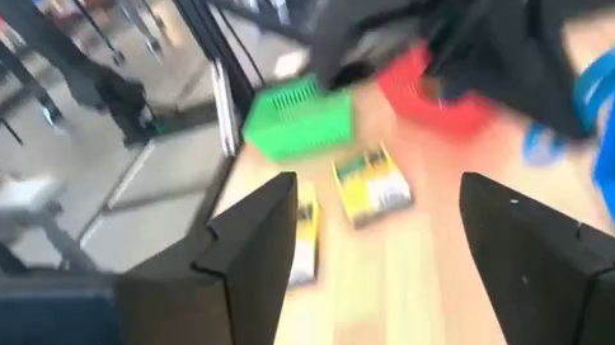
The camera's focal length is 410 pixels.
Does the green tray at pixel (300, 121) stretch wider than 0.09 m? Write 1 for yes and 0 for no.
1

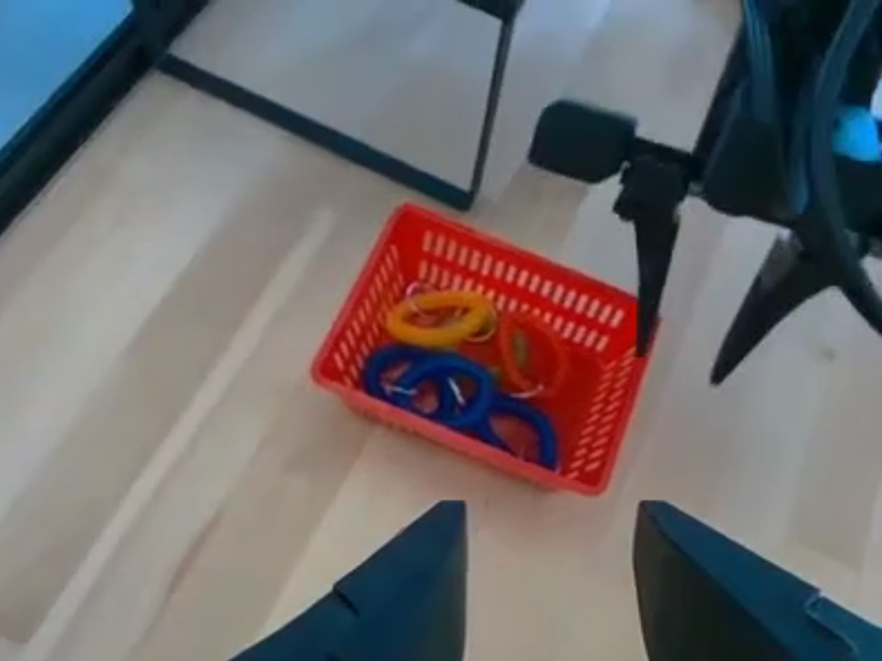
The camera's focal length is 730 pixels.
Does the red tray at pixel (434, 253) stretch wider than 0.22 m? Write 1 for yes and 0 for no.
0

